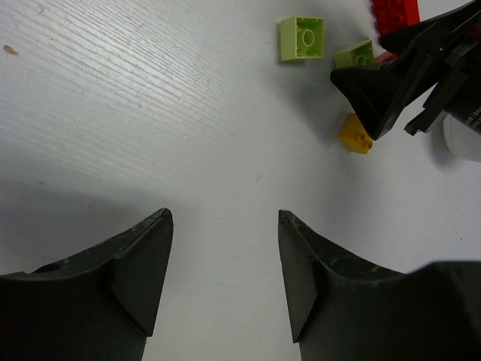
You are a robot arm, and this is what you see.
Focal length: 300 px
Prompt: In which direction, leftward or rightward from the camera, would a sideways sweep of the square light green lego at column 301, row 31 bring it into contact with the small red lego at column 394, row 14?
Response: rightward

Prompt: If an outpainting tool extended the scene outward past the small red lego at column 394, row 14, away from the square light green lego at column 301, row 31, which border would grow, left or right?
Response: right

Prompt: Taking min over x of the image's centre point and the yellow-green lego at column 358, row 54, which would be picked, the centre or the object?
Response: the centre

